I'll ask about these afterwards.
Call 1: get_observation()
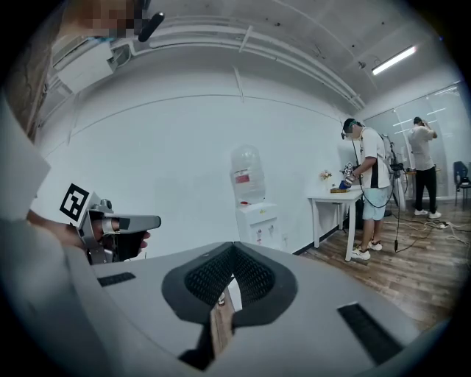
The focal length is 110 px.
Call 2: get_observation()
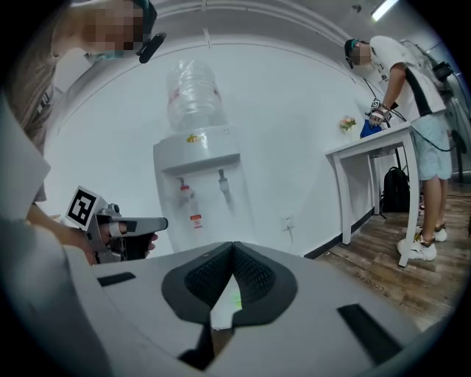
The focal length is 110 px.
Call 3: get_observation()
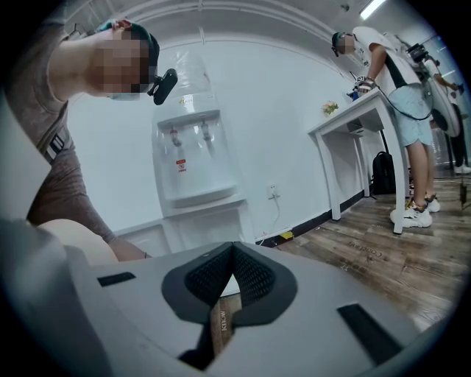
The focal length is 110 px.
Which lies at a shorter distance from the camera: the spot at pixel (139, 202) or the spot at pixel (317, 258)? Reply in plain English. In the comparison between the spot at pixel (139, 202) and the spot at pixel (317, 258), the closer to the camera is the spot at pixel (317, 258).
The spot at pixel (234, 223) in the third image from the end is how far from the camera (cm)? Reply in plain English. The estimated depth of the spot at pixel (234, 223) in the third image from the end from the camera is 107.3 centimetres.
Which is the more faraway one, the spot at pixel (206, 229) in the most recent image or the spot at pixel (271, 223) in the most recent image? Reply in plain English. Between the spot at pixel (271, 223) in the most recent image and the spot at pixel (206, 229) in the most recent image, the one that lies farther from the camera is the spot at pixel (271, 223) in the most recent image.
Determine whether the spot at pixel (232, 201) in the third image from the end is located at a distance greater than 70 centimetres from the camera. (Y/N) Y
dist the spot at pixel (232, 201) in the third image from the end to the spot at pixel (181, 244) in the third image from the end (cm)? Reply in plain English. The spot at pixel (181, 244) in the third image from the end lies at a distance from the spot at pixel (232, 201) in the third image from the end of about 64.6 centimetres.
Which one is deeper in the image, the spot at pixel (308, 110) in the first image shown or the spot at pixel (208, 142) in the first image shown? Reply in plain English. Of the spot at pixel (208, 142) in the first image shown and the spot at pixel (308, 110) in the first image shown, the more distant from the viewpoint is the spot at pixel (308, 110) in the first image shown.
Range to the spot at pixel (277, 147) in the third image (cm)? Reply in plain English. The range from the camera to the spot at pixel (277, 147) in the third image is 71.3 centimetres.
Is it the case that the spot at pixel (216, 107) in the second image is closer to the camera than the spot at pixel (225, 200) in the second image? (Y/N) N
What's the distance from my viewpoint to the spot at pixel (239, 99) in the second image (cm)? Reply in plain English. The range from the camera to the spot at pixel (239, 99) in the second image is 64.1 centimetres.
